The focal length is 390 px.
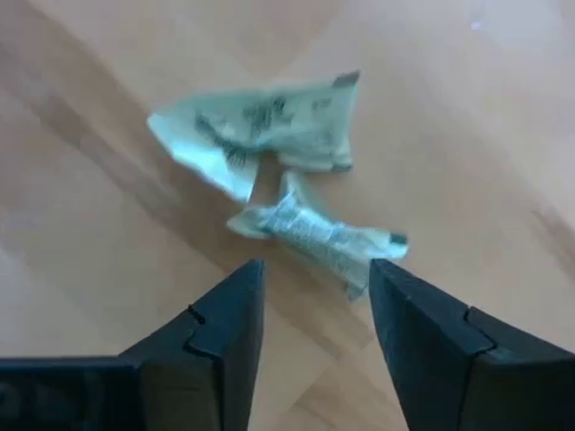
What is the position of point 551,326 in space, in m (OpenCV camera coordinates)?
(0.094, 0.040, 0.138)

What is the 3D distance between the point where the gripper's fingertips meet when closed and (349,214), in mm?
26

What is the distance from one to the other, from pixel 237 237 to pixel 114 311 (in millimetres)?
43

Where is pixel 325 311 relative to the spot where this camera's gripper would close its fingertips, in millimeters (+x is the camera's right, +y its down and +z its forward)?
(2, 13, 17)

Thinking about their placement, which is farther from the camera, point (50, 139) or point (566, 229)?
point (566, 229)

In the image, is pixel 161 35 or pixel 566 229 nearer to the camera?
pixel 161 35

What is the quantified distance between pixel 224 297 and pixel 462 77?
10.4cm

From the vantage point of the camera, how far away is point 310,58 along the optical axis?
0.390 ft

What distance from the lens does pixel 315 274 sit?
4.94 inches

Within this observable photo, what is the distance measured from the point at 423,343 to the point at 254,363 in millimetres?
37

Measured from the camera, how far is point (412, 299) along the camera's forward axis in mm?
81

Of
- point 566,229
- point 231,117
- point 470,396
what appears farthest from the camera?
point 566,229

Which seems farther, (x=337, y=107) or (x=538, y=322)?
(x=538, y=322)

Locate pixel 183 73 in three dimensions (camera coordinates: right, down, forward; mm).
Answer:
(-30, -42, 114)

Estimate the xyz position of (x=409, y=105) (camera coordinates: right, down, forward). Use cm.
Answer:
(3.9, -3.5, 12.4)

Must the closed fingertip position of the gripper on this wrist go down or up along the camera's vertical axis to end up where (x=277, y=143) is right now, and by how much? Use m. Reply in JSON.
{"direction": "up", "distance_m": 0.039}

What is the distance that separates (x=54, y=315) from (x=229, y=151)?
7.1 centimetres

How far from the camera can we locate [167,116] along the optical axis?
0.105 metres

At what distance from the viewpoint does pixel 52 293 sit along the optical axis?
11.4cm

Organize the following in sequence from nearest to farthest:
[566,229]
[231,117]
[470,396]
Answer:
[470,396] < [231,117] < [566,229]

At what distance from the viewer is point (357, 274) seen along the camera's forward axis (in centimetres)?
12.4

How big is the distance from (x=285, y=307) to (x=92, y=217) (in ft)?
0.210

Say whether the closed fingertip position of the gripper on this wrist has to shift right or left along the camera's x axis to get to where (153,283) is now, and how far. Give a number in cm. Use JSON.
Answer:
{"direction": "left", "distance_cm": 5.1}

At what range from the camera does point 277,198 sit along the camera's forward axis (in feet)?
0.397

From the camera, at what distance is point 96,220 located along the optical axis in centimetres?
11.4

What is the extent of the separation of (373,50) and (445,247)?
2.67 inches

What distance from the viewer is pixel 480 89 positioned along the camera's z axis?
0.127 meters
